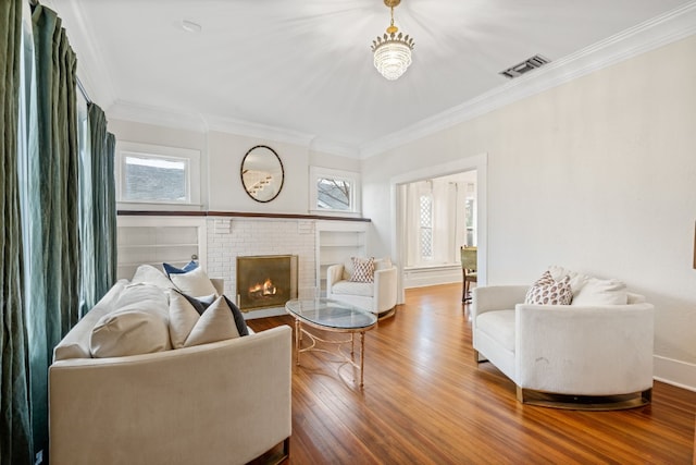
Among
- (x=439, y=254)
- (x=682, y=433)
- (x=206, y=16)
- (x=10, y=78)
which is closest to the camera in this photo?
(x=10, y=78)

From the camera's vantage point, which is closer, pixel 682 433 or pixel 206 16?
pixel 682 433

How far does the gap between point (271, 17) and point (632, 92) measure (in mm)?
2924

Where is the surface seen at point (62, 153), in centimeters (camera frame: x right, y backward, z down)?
(-161, -177, -45)

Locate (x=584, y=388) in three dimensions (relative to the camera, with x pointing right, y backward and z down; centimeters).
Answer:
(157, -209, 103)

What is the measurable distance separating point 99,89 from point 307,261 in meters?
3.22

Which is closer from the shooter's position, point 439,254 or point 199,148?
point 199,148

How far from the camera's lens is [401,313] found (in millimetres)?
4652

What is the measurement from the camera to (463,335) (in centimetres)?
361

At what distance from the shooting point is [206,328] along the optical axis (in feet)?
4.99

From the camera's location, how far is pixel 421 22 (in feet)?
7.57

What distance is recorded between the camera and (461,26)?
2.35 metres

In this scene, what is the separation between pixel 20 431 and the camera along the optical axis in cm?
123

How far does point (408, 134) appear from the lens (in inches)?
187

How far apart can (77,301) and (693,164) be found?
4.31 meters

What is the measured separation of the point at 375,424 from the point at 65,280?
1.98 meters

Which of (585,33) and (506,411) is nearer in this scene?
(506,411)

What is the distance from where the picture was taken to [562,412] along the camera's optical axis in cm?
205

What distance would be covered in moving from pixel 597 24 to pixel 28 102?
3.69 metres

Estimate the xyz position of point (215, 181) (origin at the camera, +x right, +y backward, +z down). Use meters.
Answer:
(-1.85, -4.39, -0.72)

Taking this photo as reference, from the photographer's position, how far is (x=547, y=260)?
3113mm

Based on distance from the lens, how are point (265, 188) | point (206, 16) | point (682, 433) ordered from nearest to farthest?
1. point (682, 433)
2. point (206, 16)
3. point (265, 188)

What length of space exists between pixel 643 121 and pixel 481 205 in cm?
155
